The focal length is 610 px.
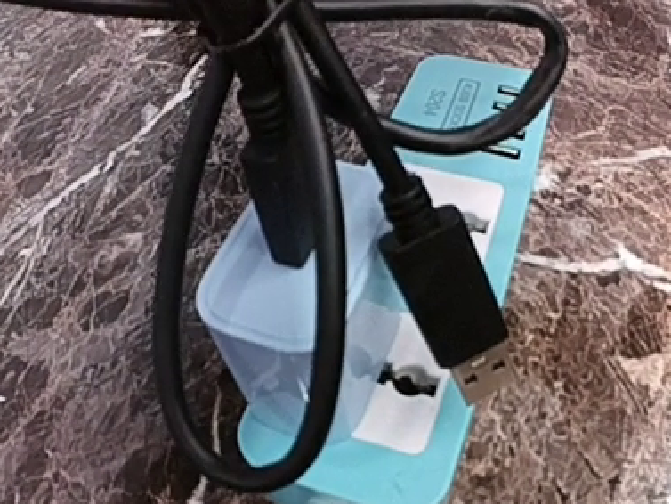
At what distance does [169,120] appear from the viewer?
25.4 cm

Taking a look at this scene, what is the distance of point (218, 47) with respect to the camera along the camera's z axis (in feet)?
0.26

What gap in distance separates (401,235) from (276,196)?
0.069 feet

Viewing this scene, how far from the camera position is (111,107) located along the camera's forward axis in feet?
0.88

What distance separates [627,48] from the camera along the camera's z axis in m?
0.26

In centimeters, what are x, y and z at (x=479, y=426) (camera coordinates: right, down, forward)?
(3.9, 4.7, 15.7)

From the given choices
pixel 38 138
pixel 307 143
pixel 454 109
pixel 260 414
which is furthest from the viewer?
pixel 38 138

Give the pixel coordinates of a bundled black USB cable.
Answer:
(444, 289)

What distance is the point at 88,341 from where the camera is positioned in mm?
187

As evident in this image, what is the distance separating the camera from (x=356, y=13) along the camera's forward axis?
3.53 inches

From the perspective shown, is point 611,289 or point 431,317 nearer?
point 431,317

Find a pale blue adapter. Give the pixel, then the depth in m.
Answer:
(274, 310), 0.100 m

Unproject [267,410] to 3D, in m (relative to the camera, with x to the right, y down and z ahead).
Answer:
(-0.014, 0.032, 0.121)

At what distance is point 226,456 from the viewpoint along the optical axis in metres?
0.16

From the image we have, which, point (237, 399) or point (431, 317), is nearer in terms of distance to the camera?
point (431, 317)

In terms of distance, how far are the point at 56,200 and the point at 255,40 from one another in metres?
0.19

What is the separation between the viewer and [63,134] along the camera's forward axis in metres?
0.26
